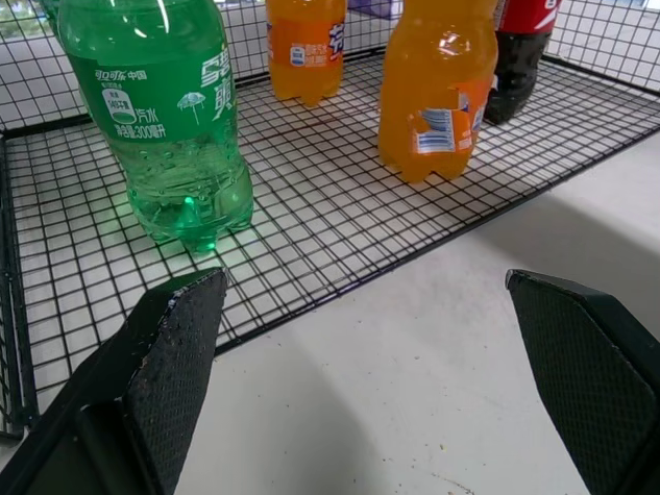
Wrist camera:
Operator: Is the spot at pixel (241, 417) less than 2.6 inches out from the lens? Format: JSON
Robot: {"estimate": false}
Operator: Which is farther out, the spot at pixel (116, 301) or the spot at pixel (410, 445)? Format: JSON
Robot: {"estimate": "spot at pixel (116, 301)"}
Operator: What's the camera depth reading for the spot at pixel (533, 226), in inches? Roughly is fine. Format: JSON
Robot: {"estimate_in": 9}
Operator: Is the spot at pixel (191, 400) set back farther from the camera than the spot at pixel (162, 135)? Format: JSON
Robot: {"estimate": false}
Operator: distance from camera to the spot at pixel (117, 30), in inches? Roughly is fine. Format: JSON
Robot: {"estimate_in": 6}
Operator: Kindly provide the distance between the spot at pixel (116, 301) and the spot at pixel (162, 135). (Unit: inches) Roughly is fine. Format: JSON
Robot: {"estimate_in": 3}
